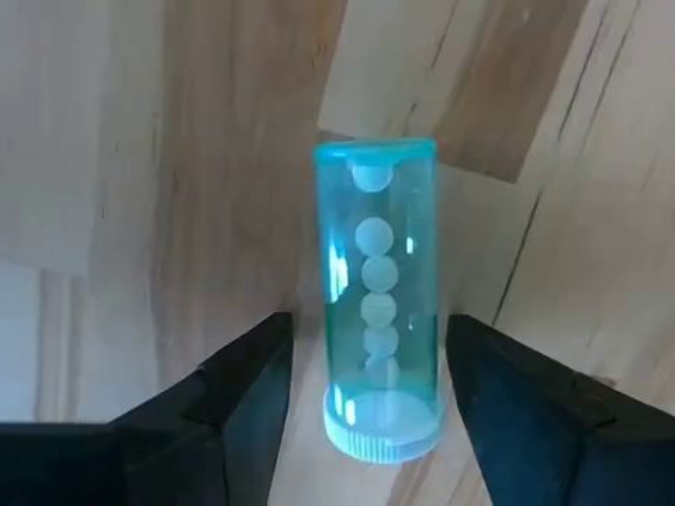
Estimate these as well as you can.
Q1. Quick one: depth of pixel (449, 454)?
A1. 0.13 metres

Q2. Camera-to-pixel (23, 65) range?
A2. 0.09 metres

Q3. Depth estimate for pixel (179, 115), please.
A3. 0.10 metres

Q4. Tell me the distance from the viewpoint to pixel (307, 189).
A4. 0.10 metres

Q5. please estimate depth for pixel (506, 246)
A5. 0.10 metres

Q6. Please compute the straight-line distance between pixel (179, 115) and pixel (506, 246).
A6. 0.08 metres

